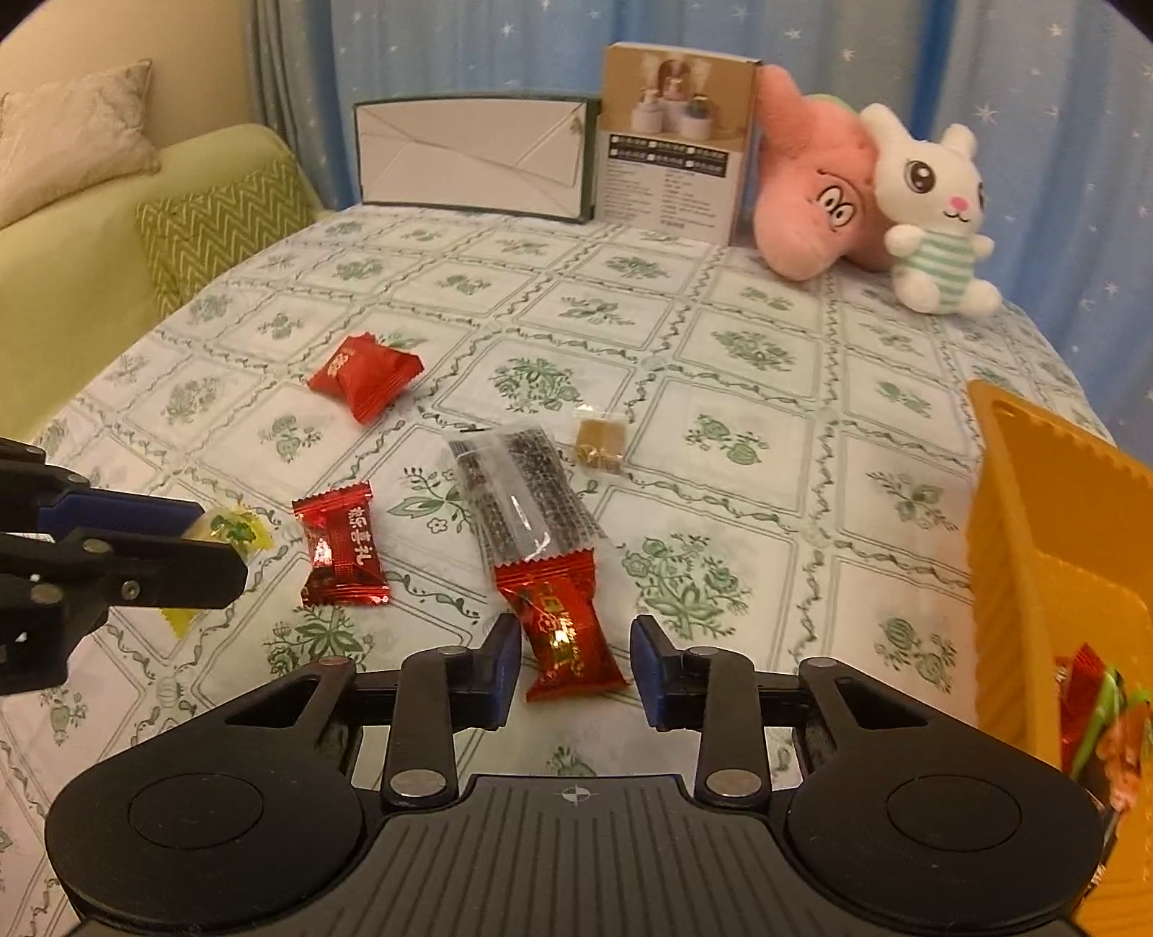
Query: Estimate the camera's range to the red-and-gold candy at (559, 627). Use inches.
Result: 6.3 in.
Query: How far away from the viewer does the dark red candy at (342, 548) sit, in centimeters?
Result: 18.4 cm.
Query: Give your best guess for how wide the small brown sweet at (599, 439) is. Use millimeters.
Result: 22 mm.
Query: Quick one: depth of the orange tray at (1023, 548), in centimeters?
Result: 12.7 cm.
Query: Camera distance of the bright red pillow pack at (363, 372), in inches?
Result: 9.7 in.
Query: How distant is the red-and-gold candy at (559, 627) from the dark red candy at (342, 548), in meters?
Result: 0.086 m.
